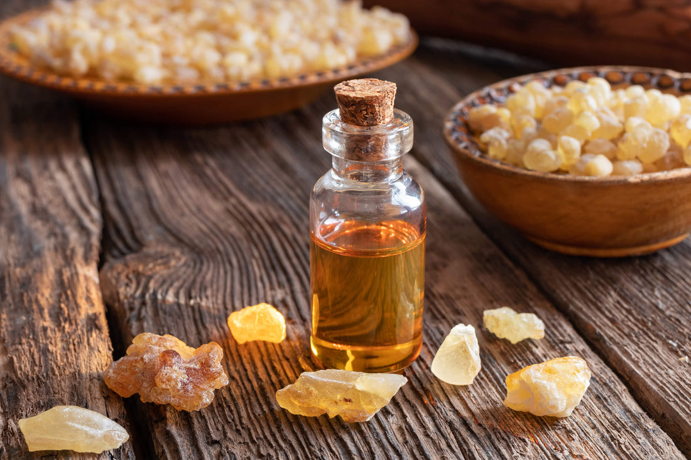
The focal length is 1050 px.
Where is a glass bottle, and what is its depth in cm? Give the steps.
Position in the image: (367, 249)
Edges: (367, 127), (367, 369)
Size in the image = 369 − 127 = 242 px
Physical size ≈ 4.7 cm
Distance = focal length × physical size / size in the image = 1050 × 4.7 / 242 = 20.4 cm
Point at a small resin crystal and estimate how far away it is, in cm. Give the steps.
Position in the image: (339, 393)
Edges: (276, 398), (404, 384)
Size in the image = √((404 − 276)² + (398 − 384)²) = 129 px
Physical size ≈ 2.4 cm
Distance = focal length × physical size / size in the image = 1050 × 2.4 / 129 = 19.5 cm
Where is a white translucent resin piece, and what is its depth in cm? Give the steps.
Position in the image: (71, 430)
Edges: (19, 427), (129, 436)
Size in the image = √((129 − 19)² + (436 − 427)²) = 110 px
Physical size ≈ 2.0 cm
Distance = focal length × physical size / size in the image = 1050 × 2.0 / 110 = 19.1 cm
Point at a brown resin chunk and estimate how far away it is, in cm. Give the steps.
Position in the image: (168, 372)
Edges: (108, 368), (227, 375)
Size in the image = √((227 − 108)² + (375 − 368)²) = 119 px
Physical size ≈ 2.3 cm
Distance = focal length × physical size / size in the image = 1050 × 2.3 / 119 = 20.3 cm
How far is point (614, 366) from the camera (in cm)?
21.6
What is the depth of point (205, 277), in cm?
24.9
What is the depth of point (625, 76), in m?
0.275
